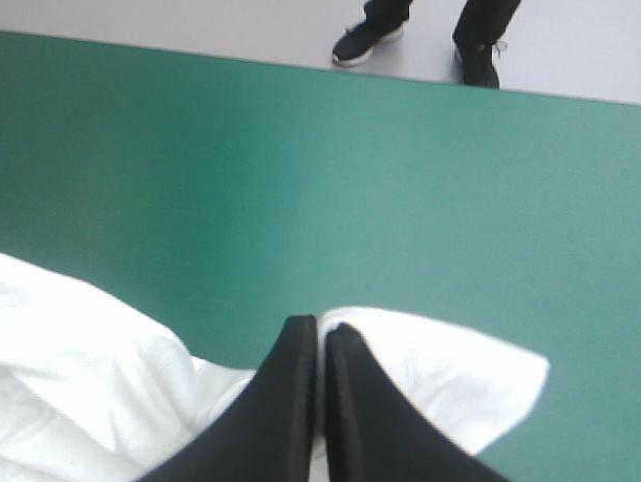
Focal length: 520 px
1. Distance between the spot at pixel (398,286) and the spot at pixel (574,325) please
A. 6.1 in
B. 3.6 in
A
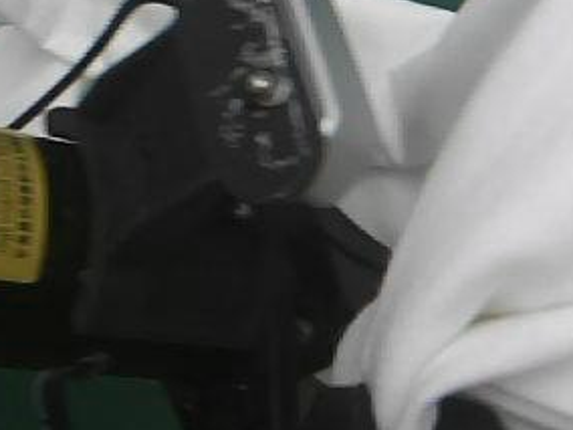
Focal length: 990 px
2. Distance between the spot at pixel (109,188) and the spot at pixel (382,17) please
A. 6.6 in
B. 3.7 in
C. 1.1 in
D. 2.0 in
A
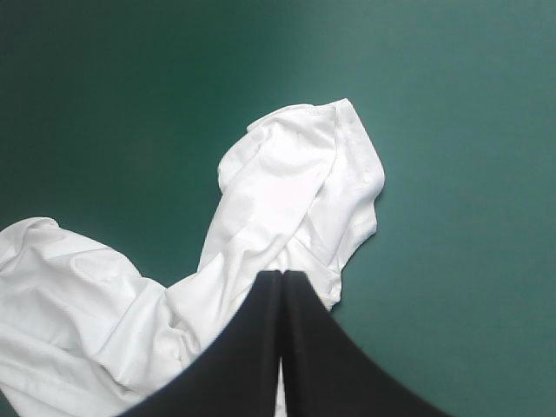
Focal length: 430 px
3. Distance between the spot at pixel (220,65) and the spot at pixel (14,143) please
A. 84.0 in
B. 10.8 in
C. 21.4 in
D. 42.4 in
B
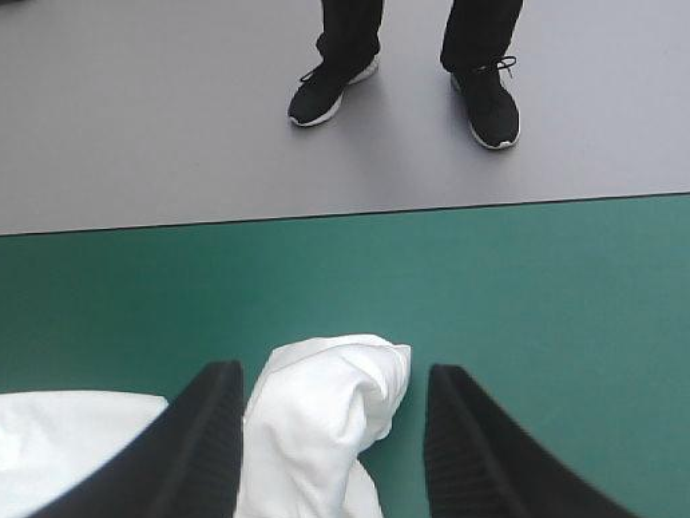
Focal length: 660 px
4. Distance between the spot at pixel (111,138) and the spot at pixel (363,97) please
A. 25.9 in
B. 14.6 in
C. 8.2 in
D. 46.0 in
A
